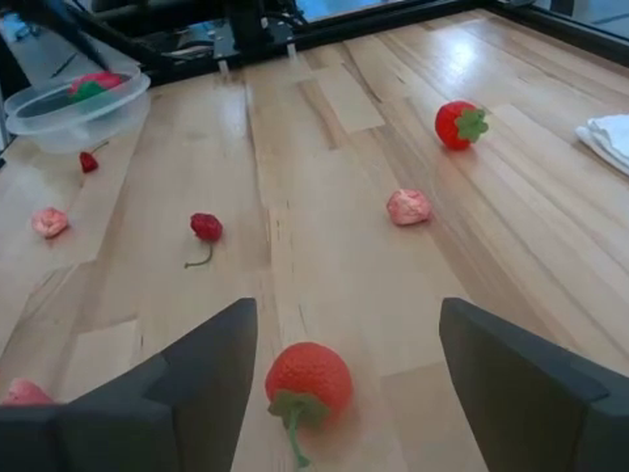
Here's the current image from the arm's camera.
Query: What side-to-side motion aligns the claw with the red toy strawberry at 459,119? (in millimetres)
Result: right: 107
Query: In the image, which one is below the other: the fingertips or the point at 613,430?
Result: the point at 613,430
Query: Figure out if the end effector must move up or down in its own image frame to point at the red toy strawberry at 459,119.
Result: up
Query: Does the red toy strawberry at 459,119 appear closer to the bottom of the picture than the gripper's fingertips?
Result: no
